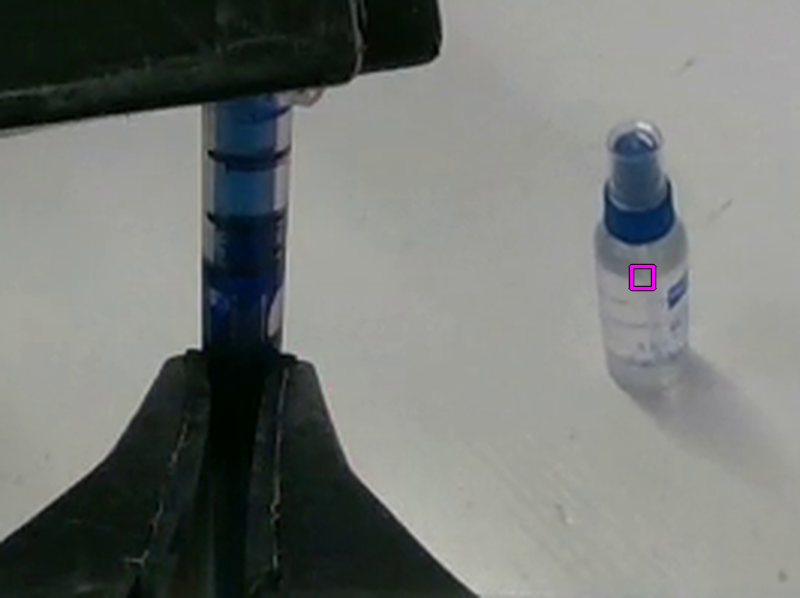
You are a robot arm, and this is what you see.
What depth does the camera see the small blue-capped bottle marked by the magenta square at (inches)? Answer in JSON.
{"result_in": 15.8}
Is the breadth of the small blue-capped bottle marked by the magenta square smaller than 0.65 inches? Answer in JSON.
{"result": false}
